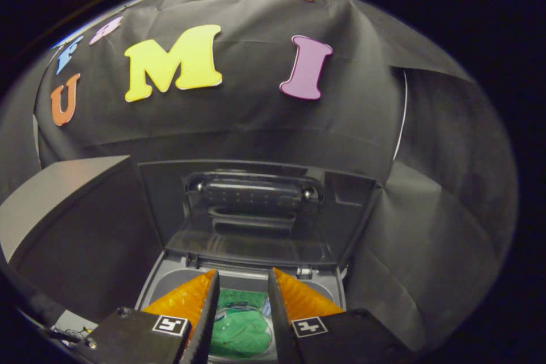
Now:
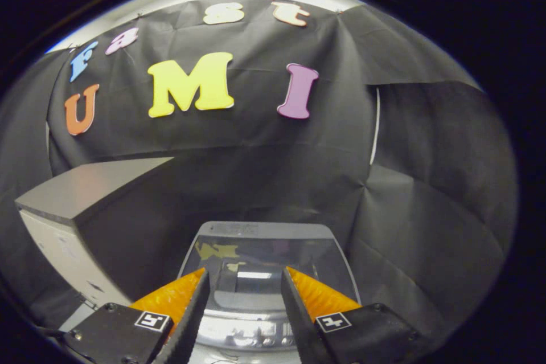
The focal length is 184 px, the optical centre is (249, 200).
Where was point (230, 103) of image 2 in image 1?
[218, 80]
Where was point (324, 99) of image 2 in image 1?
[339, 79]
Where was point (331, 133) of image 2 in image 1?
[346, 119]
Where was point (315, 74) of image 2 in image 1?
[327, 49]
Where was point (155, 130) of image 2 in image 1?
[134, 115]
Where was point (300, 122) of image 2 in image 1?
[309, 104]
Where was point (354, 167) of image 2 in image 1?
[373, 162]
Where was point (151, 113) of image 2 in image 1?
[127, 97]
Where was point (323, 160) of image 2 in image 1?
[335, 151]
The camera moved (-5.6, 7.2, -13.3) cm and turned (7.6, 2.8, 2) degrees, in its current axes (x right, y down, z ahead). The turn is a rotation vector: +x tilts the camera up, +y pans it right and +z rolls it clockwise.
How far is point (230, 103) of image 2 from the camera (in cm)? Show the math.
In image 1: (218, 80)
Lens distortion: too large to triangulate
Depth by eye ≈ 63.0 cm
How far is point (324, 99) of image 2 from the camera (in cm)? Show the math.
In image 1: (339, 79)
Lens distortion: too large to triangulate
Depth by eye ≈ 65.1 cm
